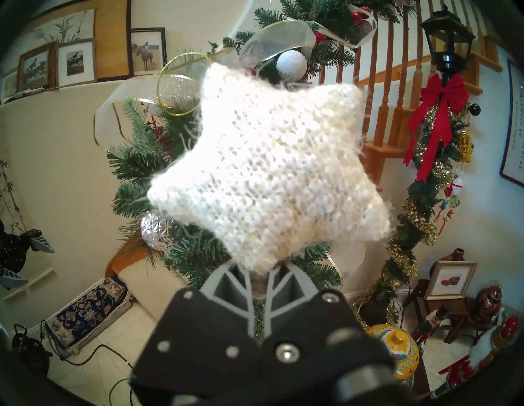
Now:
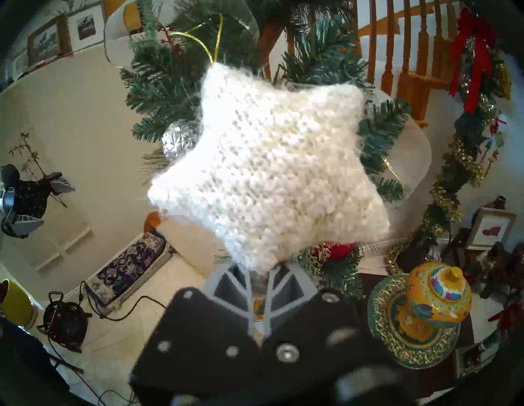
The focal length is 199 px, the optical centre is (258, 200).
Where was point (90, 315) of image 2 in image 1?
[51, 355]
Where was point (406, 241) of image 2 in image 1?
[368, 293]
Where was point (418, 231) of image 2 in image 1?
[378, 284]
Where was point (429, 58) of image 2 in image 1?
[387, 130]
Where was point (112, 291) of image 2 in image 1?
[71, 335]
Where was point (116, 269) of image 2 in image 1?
[75, 313]
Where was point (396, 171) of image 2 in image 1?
[336, 263]
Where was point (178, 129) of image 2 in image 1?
[156, 218]
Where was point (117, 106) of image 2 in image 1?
[94, 148]
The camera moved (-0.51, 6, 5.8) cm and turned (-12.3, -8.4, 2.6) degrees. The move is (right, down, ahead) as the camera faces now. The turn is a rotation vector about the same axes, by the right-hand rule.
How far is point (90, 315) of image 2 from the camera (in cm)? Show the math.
Same point in image 1: (51, 355)
Lens distortion: too large to triangulate
Depth by eye: about 118.0 cm
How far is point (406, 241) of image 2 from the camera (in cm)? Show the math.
Same point in image 1: (368, 293)
Lens distortion: too large to triangulate
Depth by eye: about 119.1 cm
